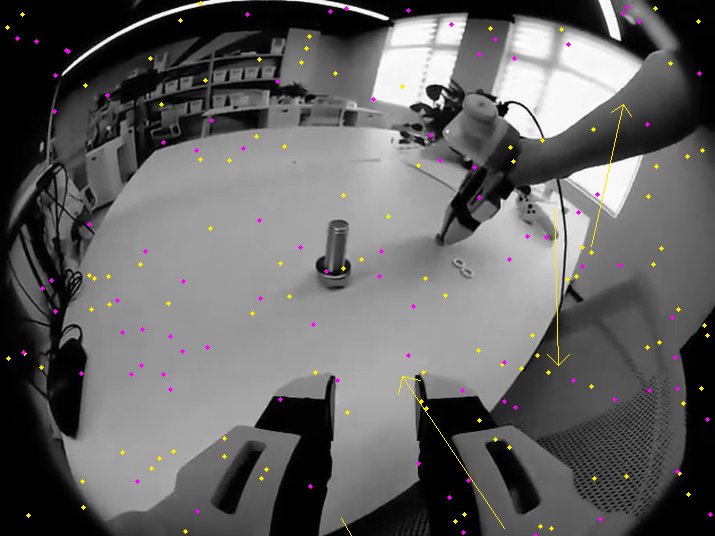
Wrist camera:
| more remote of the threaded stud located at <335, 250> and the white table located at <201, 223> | the white table |
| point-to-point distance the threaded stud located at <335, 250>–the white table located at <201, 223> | 0.232m |
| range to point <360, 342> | 0.202m |
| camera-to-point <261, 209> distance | 0.331m |
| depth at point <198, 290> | 0.200m |
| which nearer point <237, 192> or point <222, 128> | point <237, 192> |
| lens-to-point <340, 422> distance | 0.146m |
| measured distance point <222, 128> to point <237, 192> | 5.133m |
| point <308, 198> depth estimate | 0.380m |
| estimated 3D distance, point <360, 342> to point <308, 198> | 0.276m |
